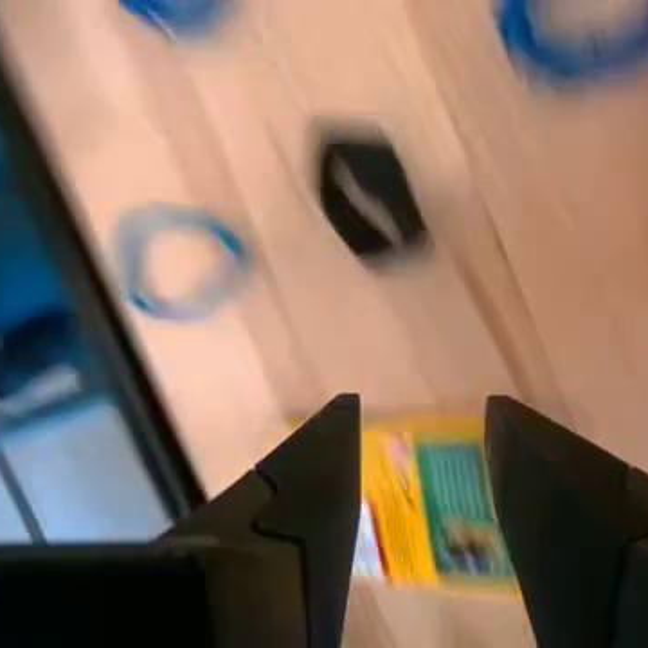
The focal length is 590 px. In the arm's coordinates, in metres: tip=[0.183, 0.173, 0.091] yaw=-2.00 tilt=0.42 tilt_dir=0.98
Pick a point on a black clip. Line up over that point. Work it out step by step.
Black clip: pixel (369, 195)
Going straight down, the gripper lands at: (533, 290)
Offset right in the image: about -0.063 m
Offset up in the image: about 0.030 m
Image right, in the arm's axes = (cos(yaw), sin(yaw)) = (cos(-2.00), sin(-2.00)) = (-0.416, -0.909)
Image up, in the arm's axes = (-sin(yaw), cos(yaw)) = (0.909, -0.416)
Move = offset right * image right + offset up * image up = -0.063 * (-0.416, -0.909) + 0.030 * (0.909, -0.416) = (0.053, 0.045) m
Target = tip + move = (0.183, 0.173) + (0.053, 0.045) = (0.236, 0.218) m
Distance to move = sqrt(0.053^2 + 0.045^2) = 0.070 m
Lined up before moving (within 0.02 m)? 0.070 >= 0.02, so no
